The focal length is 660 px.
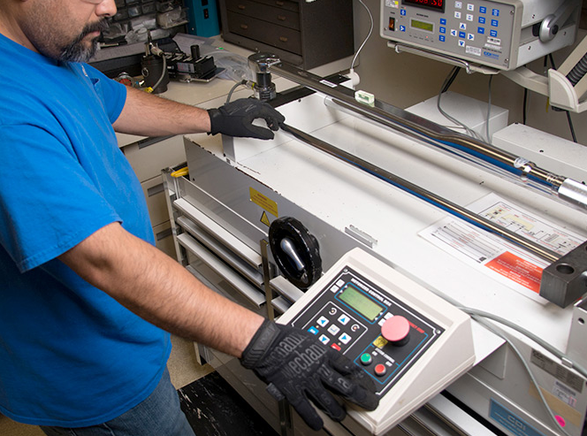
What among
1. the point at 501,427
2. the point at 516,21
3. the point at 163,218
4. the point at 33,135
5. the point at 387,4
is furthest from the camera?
the point at 163,218

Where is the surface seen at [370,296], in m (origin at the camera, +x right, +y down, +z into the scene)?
(0.13, 0.13, 1.12)

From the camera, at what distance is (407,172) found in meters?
1.51

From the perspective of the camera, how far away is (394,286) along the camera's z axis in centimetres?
111

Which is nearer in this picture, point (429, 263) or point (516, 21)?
point (429, 263)

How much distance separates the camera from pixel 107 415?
1.25m

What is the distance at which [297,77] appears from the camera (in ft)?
5.42

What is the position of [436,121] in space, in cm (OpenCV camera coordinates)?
(37, -25, 171)

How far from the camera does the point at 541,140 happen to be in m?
1.55

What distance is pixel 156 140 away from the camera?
2212 mm

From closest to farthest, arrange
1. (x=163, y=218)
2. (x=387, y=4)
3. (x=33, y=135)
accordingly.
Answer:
1. (x=33, y=135)
2. (x=387, y=4)
3. (x=163, y=218)

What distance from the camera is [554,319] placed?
1.05 m

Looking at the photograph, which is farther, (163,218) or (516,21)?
(163,218)

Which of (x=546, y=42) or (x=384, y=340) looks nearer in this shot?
(x=384, y=340)

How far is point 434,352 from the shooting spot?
997mm

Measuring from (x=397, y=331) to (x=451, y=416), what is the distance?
7.9 inches

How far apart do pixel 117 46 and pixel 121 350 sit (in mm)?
1517

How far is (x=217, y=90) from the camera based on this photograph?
2.26 metres

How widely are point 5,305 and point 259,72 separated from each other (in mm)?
867

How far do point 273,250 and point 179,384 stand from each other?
1.12m

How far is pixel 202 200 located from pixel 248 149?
0.28m

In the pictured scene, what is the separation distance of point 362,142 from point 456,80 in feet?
2.58

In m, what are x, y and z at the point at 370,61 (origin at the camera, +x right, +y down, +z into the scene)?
(0.30, -0.61, 2.54)
